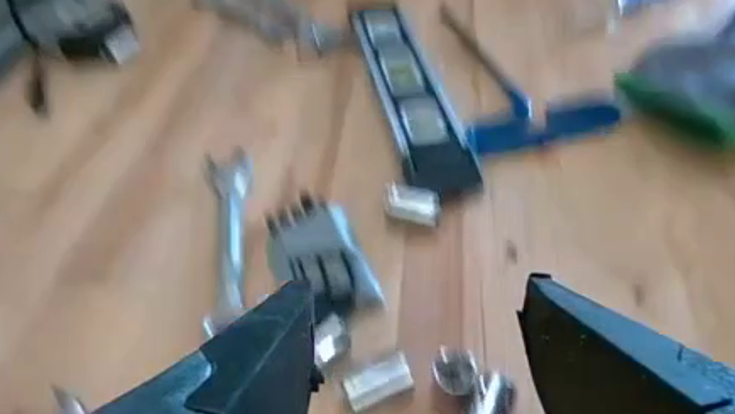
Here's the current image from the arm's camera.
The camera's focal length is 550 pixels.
Input: Taking depth into account, what's the distance between the spot at pixel (x=480, y=4) and the level located at (x=414, y=95)?
A: 347mm
B: 162mm
Output: B
Input: Taking depth into account, what's the distance between the spot at pixel (x=587, y=17) and the spot at pixel (x=519, y=92)?
A: 134mm
B: 86mm
C: 208mm
Output: A
Input: Taking depth into account, what's the distance between the spot at pixel (x=718, y=46) and the spot at pixel (x=311, y=262)?
A: 189mm
B: 281mm
C: 127mm
Output: B
Input: Taking depth into account, what's the distance between the spot at pixel (x=200, y=332) and the spot at pixel (x=212, y=352)?
A: 191mm
B: 348mm
Output: A
